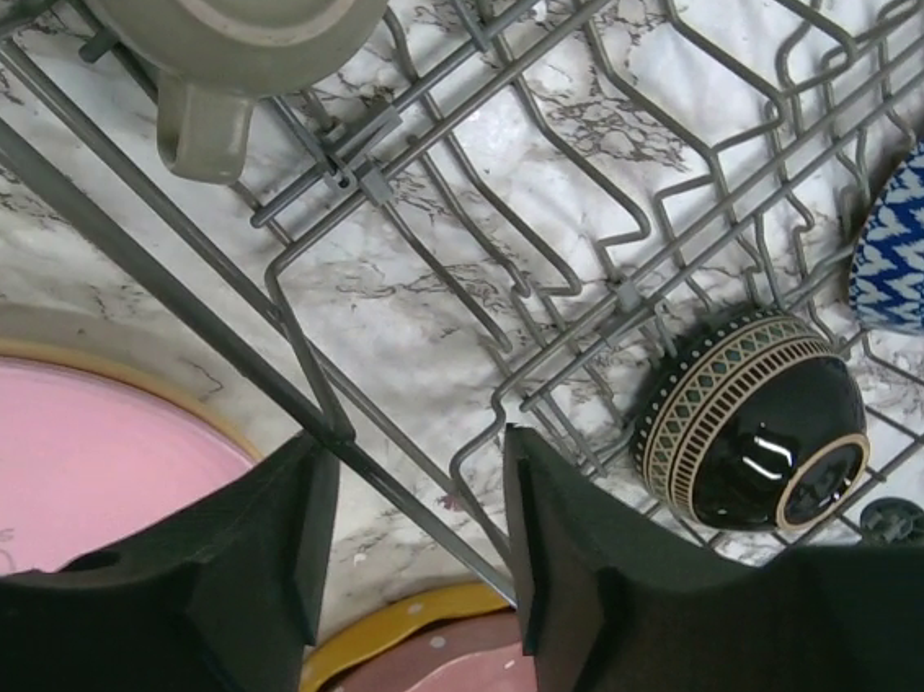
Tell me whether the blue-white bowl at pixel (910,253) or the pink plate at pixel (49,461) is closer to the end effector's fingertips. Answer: The pink plate, it's closer.
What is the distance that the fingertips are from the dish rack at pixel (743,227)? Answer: It's 196 millimeters.
